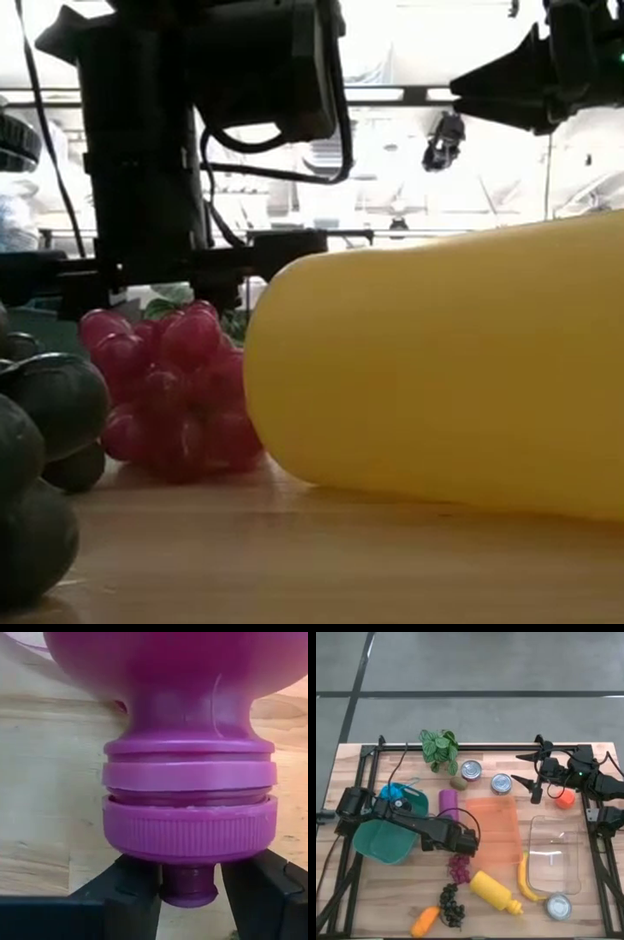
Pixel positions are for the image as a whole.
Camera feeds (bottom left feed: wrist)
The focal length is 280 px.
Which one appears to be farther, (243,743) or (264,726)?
(264,726)

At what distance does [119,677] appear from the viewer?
0.220 feet

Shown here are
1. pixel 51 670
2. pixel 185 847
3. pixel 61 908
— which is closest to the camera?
pixel 61 908

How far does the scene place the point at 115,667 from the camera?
65mm

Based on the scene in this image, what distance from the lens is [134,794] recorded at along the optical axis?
67 millimetres

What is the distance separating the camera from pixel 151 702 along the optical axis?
6.8 cm

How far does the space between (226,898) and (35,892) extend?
81 millimetres

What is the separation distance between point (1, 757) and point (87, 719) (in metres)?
0.036

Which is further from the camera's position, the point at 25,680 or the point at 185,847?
the point at 25,680

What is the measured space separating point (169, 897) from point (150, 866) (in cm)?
1.4

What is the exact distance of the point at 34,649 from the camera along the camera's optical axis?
0.350 ft

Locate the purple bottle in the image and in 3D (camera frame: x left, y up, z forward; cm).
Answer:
[187,760], at (-0.8, 0.6, 6.3)

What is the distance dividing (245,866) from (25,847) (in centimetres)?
8.6

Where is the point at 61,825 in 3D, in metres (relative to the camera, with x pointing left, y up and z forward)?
(0.037, -0.016, 0.113)

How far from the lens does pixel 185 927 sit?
0.120m

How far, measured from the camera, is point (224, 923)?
120 mm

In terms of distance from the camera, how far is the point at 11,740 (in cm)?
11.0

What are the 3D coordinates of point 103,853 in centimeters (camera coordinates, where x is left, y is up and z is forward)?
(2.0, -2.8, 11.5)
